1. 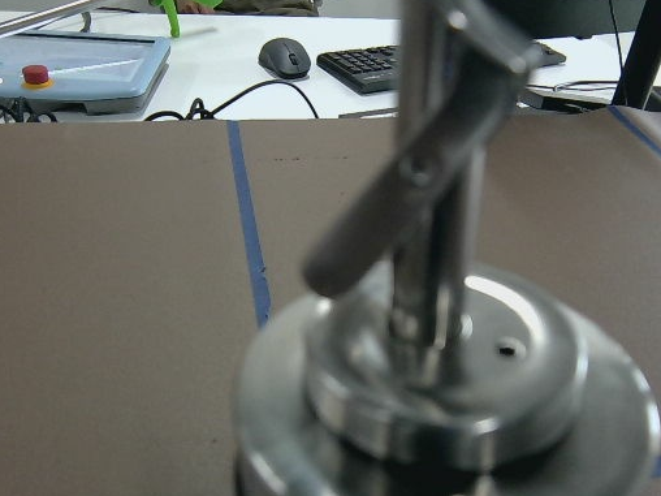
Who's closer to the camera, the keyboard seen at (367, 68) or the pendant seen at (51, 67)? pendant
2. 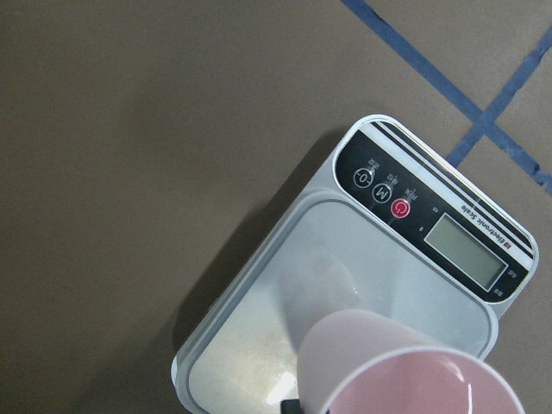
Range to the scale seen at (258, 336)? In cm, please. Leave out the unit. 22.8
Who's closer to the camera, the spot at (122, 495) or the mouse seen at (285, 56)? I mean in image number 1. spot at (122, 495)
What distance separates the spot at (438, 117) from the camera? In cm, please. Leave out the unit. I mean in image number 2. 25.3
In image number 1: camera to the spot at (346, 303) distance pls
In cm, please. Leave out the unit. 15.1
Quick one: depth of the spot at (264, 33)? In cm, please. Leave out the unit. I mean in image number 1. 110.2
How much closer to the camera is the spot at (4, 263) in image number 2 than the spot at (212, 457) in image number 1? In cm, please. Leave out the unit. 3.6
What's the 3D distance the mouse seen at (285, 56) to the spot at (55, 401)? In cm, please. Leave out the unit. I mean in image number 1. 75.2
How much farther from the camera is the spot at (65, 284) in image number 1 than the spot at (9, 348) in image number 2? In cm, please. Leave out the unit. 12.1
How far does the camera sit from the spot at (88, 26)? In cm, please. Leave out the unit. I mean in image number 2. 23.2
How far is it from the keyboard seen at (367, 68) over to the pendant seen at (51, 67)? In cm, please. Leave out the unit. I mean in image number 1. 44.7
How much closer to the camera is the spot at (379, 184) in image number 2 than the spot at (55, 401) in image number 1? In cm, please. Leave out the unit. 5.3
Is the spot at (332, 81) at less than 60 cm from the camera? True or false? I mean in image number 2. True
